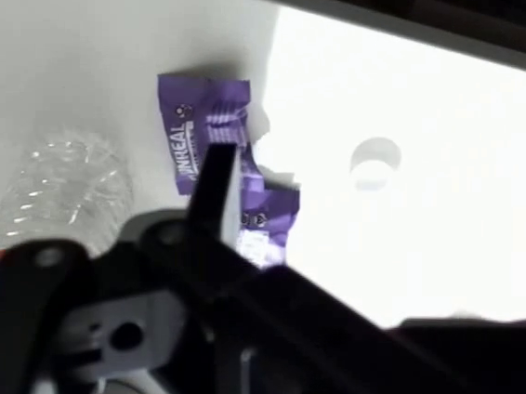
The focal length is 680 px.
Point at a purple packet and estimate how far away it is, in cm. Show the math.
Position in the image: (203, 103)
Opposite edges: (166, 138), (245, 127)
Span in pixels = sqrt((245 - 166)^2 + (138 - 127)^2) = 80 px
Physical span ≈ 4.0 cm
Distance from the camera = focal length * physical span / span in pixels = 680 * 4.0 / 80 = 34.0 cm
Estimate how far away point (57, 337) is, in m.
0.093
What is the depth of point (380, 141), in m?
0.381
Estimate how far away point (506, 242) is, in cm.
42.5
